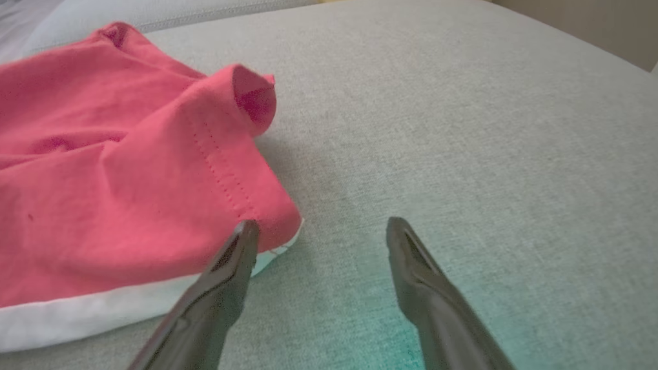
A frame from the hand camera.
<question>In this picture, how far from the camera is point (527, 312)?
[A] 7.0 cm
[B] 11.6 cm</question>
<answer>[B] 11.6 cm</answer>
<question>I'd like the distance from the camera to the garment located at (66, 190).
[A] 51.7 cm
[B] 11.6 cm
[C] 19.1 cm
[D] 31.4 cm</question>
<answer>[B] 11.6 cm</answer>
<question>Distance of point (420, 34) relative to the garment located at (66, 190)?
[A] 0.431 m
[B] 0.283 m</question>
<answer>[B] 0.283 m</answer>
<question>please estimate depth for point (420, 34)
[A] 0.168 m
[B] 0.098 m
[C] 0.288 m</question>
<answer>[C] 0.288 m</answer>
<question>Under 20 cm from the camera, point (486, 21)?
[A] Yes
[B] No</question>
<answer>[B] No</answer>
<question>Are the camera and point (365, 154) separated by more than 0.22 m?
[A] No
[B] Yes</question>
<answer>[A] No</answer>
